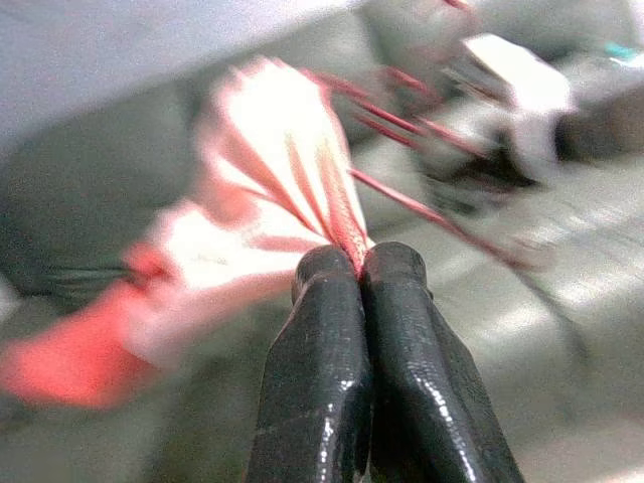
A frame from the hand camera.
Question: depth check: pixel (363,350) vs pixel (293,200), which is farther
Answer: pixel (293,200)

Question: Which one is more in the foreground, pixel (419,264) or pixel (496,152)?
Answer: pixel (419,264)

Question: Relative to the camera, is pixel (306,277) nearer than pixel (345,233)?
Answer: yes

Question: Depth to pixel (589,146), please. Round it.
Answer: 26 cm

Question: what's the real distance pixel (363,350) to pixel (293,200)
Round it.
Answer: 7 cm

